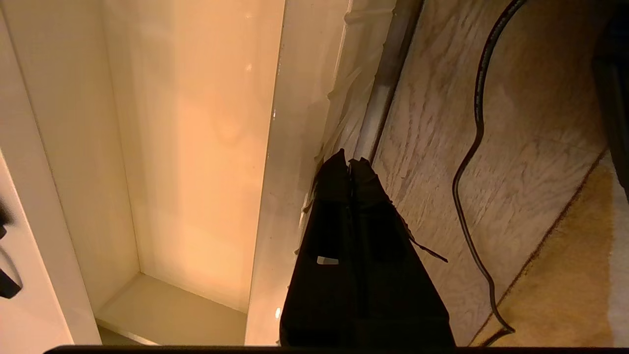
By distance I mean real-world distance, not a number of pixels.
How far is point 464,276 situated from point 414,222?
151 millimetres

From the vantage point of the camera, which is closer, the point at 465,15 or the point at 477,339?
the point at 465,15

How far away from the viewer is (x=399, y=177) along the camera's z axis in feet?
1.803

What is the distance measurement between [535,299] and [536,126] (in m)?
0.335

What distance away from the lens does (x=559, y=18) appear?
1.282 feet

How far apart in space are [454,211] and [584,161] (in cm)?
19.2

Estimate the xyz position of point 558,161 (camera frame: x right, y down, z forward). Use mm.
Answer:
(356, -28, 466)

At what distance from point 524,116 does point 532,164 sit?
7.8 centimetres

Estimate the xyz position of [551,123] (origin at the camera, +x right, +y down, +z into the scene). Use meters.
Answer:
(0.330, -0.080, 0.446)

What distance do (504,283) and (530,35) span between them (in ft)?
1.395

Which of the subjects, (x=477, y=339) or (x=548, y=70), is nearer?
(x=548, y=70)

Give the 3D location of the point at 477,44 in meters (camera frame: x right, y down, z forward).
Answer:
(0.216, -0.181, 0.427)

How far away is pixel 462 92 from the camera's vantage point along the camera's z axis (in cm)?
45.9

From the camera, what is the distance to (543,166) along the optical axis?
47.5 centimetres

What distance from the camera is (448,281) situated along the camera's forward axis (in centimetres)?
62.7

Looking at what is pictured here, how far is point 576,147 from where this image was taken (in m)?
0.451

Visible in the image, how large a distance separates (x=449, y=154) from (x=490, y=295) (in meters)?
0.309

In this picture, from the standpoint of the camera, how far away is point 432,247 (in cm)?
60.0

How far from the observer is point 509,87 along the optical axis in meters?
0.440

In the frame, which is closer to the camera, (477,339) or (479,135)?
(479,135)

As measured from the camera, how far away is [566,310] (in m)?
0.572
